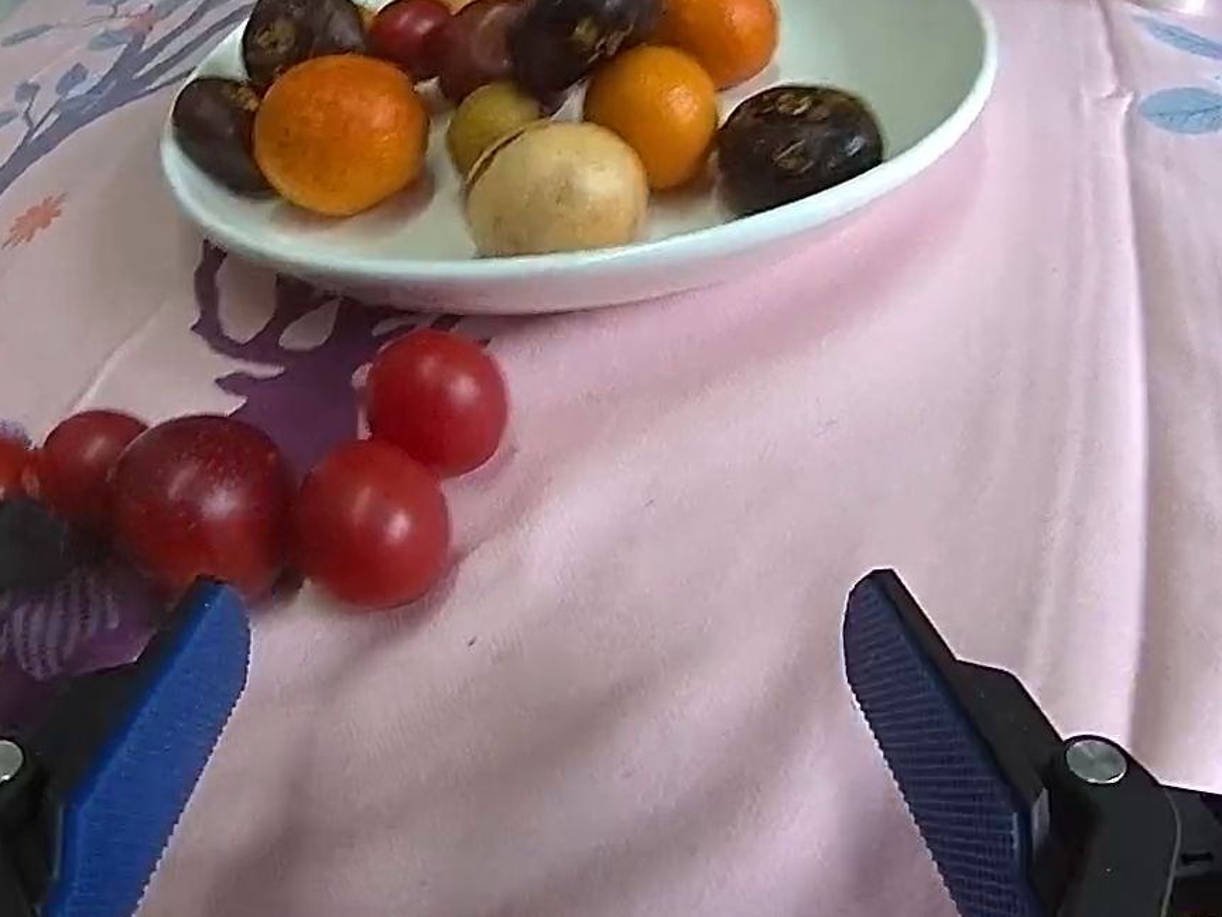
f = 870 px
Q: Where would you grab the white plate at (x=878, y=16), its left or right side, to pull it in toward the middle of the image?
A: left
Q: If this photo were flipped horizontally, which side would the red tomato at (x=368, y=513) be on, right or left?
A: right
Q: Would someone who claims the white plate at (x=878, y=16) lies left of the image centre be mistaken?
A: yes
